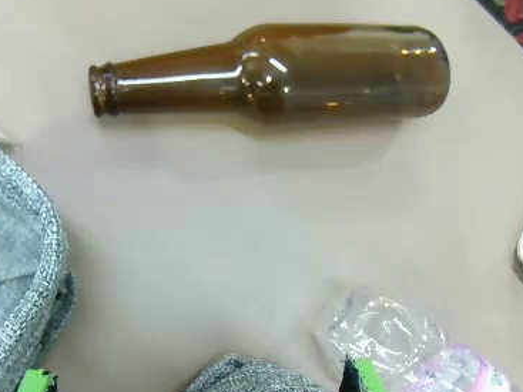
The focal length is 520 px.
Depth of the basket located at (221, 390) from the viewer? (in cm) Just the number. 18.5
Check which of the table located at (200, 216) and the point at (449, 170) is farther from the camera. point at (449, 170)
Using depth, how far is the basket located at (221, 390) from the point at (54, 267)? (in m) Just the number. 0.079
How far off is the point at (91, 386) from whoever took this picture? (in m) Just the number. 0.235
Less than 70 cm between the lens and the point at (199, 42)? Yes
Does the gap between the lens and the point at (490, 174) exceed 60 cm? No
